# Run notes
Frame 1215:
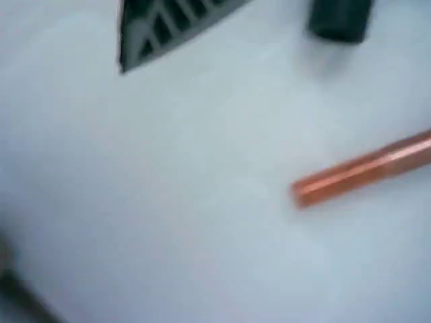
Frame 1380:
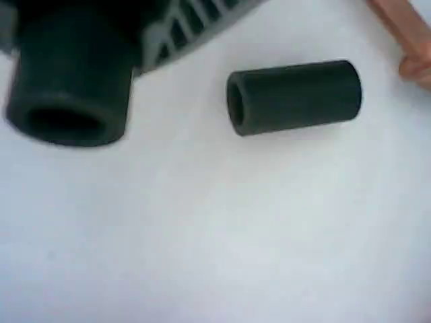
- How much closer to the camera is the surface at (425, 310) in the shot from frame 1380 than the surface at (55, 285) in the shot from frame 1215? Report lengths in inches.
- 1.7 inches
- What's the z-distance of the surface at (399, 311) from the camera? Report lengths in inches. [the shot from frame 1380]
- 6.6 inches
